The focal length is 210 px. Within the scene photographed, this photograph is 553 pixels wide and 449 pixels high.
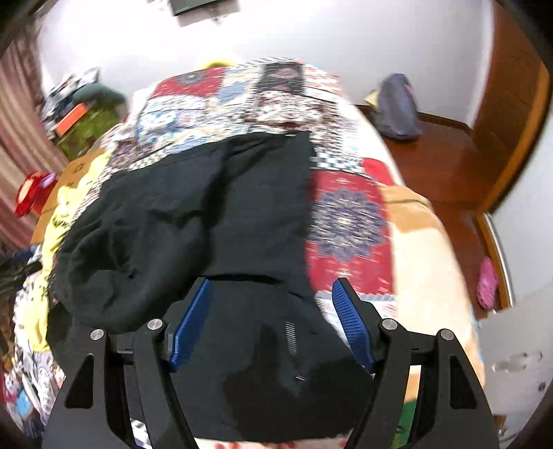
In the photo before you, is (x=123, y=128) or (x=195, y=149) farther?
(x=123, y=128)

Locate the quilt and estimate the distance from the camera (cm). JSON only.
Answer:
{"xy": [346, 221], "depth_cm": 27.6}

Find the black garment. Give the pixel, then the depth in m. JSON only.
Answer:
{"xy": [193, 207], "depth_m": 0.255}

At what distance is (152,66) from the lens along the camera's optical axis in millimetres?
1033

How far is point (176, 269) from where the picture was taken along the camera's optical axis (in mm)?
214

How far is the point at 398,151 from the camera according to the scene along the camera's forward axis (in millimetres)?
1079

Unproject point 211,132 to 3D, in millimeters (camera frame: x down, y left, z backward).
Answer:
(-195, 119, -392)

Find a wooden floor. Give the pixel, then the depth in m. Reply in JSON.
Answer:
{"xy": [446, 166], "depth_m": 0.994}

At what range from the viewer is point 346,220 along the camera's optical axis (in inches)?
10.85

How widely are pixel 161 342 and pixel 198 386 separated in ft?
0.434

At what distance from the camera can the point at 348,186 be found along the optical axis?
30.8 centimetres

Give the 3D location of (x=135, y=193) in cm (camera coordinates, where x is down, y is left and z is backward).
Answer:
(-5.5, 21.3, -28.7)

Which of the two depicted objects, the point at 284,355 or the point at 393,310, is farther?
the point at 393,310

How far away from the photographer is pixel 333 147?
1.410ft

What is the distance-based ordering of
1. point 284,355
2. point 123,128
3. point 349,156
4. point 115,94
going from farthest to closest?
point 115,94 > point 123,128 > point 349,156 > point 284,355

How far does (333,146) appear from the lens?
1.410 feet

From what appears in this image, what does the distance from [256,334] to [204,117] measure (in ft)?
1.958

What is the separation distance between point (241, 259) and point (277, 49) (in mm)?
1395

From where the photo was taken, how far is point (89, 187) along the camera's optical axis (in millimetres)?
474

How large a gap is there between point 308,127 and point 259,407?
0.514 m
